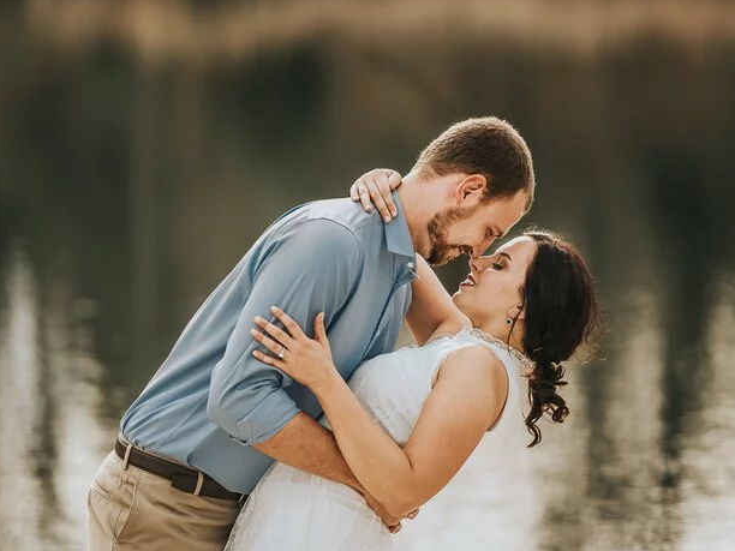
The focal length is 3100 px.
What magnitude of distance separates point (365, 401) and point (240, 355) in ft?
2.24

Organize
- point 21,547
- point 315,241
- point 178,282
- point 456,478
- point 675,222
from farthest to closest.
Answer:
point 675,222 → point 178,282 → point 456,478 → point 21,547 → point 315,241

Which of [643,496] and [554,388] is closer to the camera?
[554,388]

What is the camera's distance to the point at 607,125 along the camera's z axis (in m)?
60.9

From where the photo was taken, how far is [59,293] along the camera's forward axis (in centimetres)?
2657

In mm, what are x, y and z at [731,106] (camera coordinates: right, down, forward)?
(7734, -3593, 65770)

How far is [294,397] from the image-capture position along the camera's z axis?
22.1 feet

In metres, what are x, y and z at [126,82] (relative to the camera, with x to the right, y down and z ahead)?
(-5.32, -4.27, 68.35)

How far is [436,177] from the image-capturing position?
22.4 ft

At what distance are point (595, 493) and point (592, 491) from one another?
0.09m

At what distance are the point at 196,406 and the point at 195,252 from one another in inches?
972

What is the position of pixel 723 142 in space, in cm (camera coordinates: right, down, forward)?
(628, -235, 5463)

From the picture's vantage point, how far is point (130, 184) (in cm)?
4298

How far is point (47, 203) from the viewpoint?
127 feet

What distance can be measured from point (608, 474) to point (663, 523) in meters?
1.69

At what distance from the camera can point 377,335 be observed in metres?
6.97

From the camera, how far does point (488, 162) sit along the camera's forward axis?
671 cm

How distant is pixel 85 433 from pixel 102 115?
41473 millimetres

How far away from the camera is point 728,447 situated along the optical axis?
1794 cm

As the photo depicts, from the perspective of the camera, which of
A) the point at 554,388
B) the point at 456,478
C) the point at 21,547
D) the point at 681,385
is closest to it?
the point at 554,388

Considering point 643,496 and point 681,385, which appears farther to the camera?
point 681,385

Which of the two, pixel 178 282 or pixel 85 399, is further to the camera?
pixel 178 282

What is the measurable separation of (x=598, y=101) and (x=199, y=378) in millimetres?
62320
